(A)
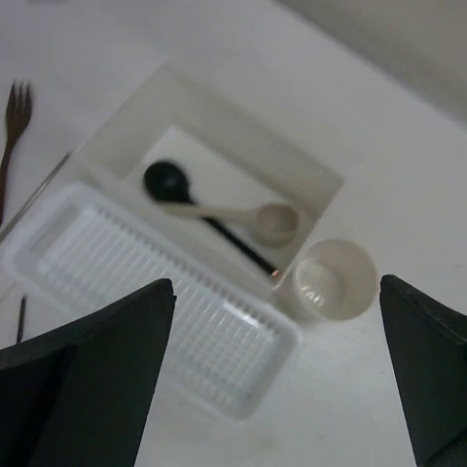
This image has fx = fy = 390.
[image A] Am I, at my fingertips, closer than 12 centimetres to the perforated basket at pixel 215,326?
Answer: No.
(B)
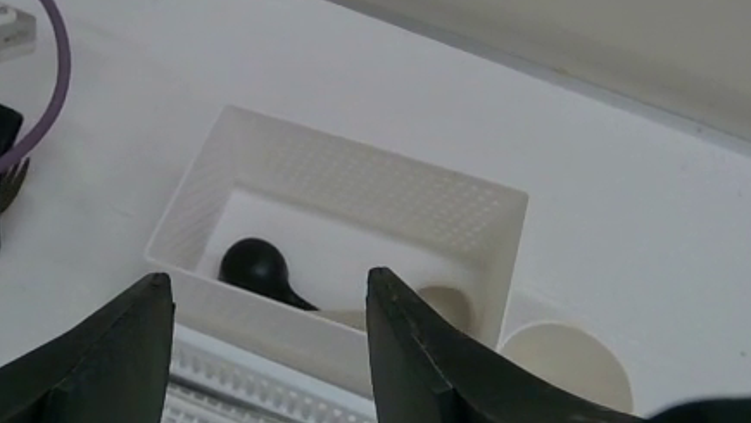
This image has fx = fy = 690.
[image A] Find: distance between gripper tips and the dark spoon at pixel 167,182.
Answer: Approx. 28.1 centimetres.
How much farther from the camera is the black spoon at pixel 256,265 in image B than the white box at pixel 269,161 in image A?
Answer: 6.1 centimetres.
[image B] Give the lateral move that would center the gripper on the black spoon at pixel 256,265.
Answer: Left: 1.8 centimetres.
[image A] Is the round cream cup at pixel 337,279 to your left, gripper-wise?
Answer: No.
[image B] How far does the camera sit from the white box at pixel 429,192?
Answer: Approx. 44.1 centimetres.
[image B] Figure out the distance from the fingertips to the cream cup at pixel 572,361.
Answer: Approx. 29.9 centimetres.
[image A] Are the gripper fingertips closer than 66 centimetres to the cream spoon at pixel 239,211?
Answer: Yes.
